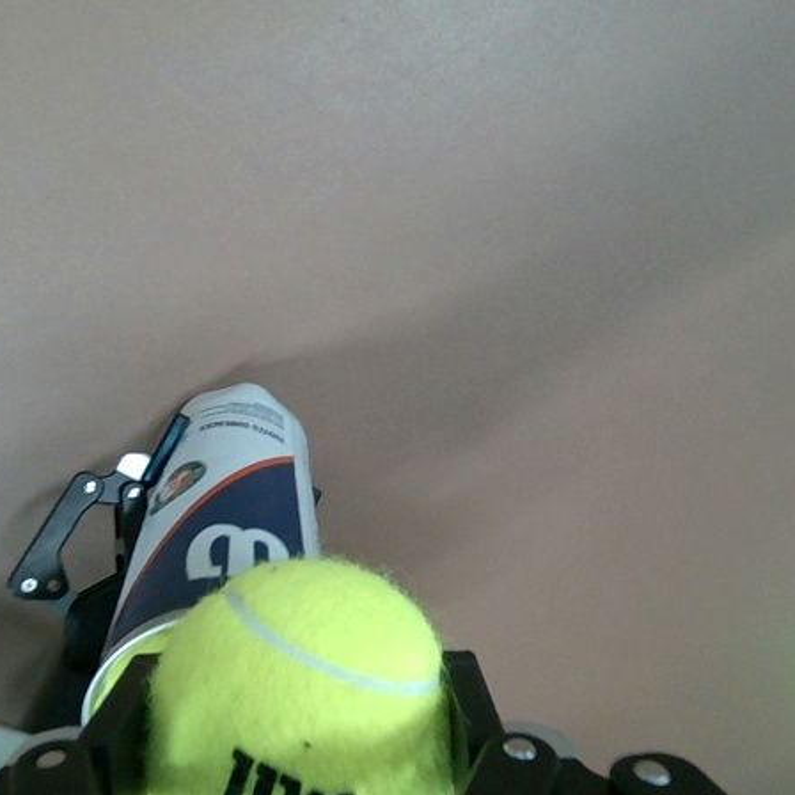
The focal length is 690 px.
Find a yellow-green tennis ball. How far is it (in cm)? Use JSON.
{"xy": [302, 728], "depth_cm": 12.1}
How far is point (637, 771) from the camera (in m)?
0.103
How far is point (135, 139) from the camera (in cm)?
33.4
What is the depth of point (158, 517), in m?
0.233
